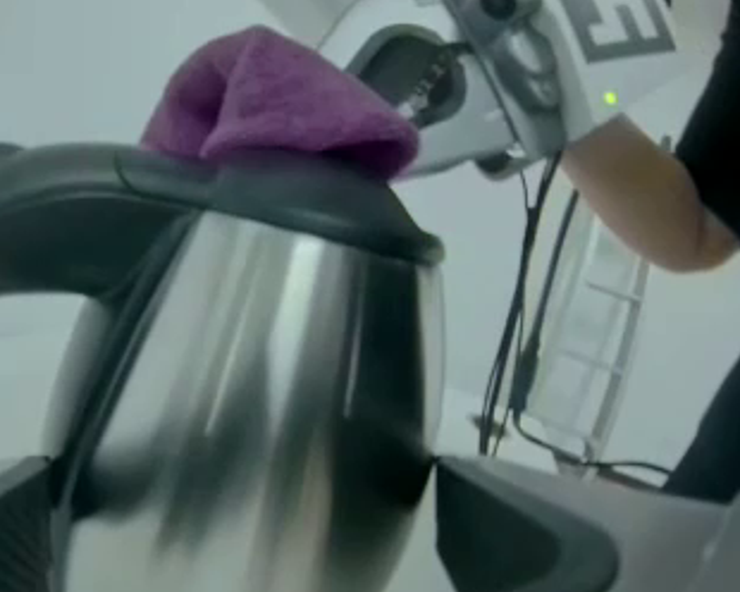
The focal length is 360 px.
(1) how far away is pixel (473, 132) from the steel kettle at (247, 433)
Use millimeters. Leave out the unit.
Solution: 173
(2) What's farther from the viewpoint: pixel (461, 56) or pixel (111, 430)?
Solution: pixel (461, 56)
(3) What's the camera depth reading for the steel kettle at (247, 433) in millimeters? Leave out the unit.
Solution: 62
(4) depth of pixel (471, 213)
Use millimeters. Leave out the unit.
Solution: 1376
